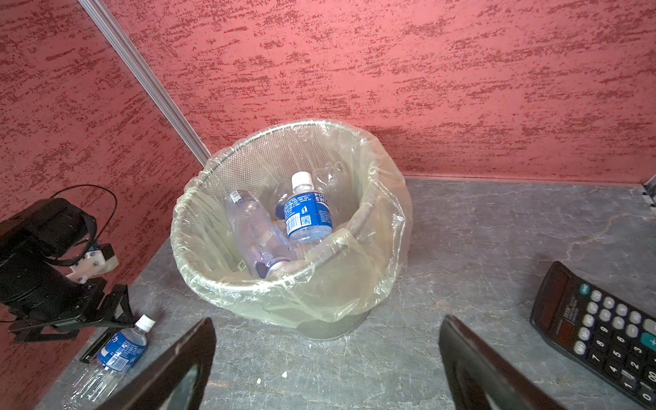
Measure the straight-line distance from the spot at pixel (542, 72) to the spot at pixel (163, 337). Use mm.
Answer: It comes to 880 mm.
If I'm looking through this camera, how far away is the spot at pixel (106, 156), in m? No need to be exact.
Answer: Close to 0.61 m.
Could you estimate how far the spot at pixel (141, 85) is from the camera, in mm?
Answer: 671 mm from the camera.
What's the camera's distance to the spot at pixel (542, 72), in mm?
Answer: Maybe 395 mm.
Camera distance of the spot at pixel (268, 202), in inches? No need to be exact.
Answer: About 17 in from the camera.
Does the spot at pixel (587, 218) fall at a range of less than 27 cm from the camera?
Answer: No
